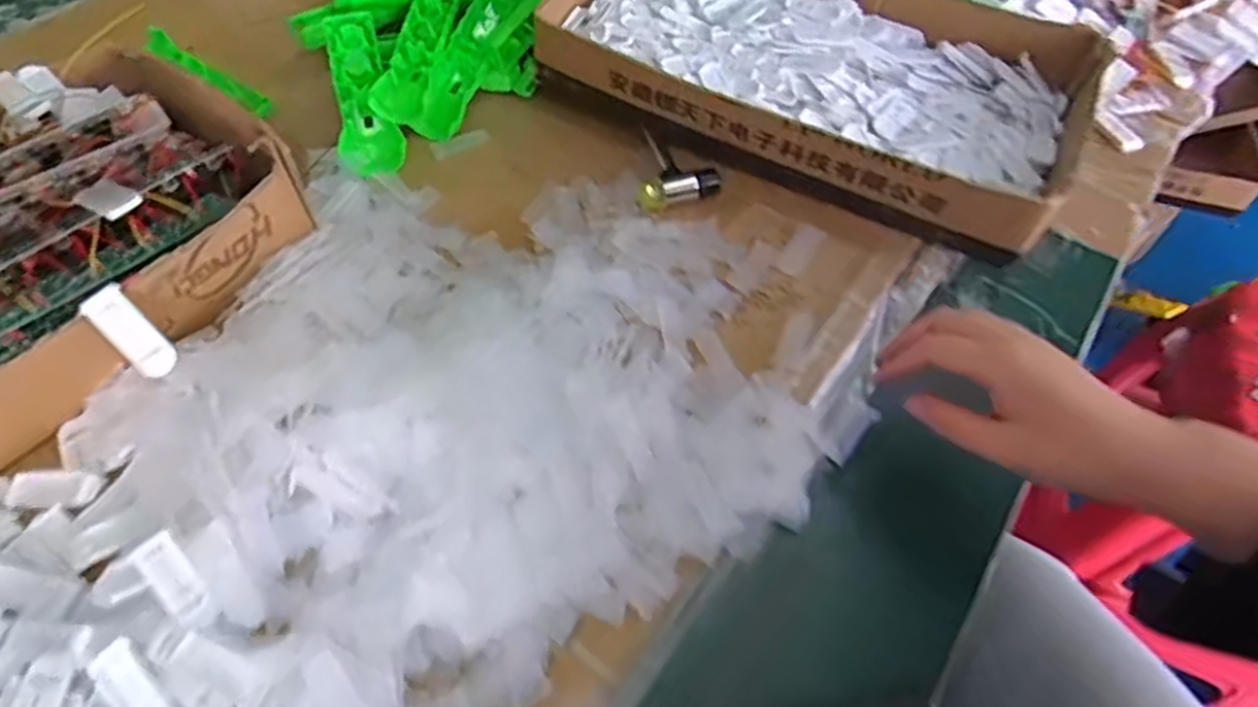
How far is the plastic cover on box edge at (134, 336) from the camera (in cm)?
45.1
